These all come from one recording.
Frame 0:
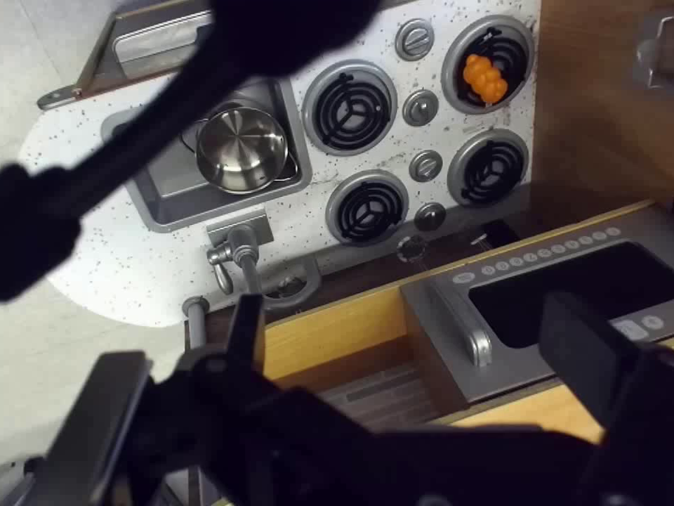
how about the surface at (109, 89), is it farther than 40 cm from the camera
Yes.
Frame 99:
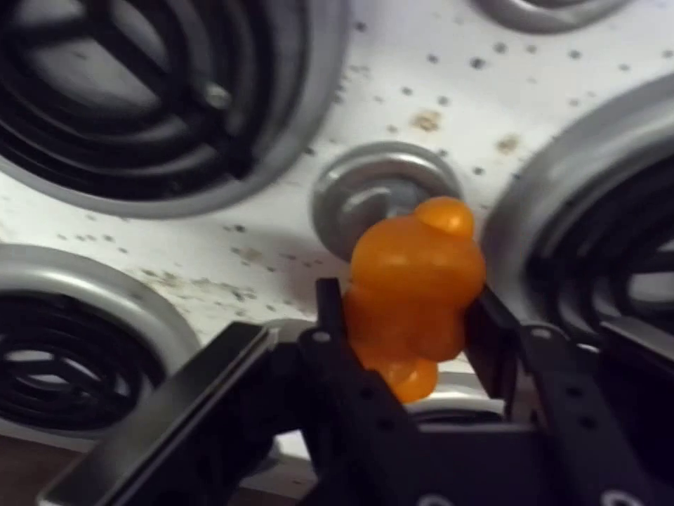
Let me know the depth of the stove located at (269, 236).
It's 19.5 cm away.
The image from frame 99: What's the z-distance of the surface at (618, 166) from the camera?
Approximately 16.4 cm.
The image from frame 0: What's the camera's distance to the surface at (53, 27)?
67.7 cm from the camera.
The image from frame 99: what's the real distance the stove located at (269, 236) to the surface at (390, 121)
It's about 6.4 cm.
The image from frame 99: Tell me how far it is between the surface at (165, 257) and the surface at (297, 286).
It's about 5.4 cm.
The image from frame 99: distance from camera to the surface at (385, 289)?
Somewhere near 15.0 cm.
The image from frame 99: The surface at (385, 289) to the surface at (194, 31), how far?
Somewhere around 9.0 cm.
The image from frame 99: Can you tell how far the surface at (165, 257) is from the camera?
It's 20.3 cm away.
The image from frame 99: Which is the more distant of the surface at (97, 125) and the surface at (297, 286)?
Farther: the surface at (297, 286)
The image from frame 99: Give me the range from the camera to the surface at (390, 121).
It's roughly 16.3 cm from the lens.
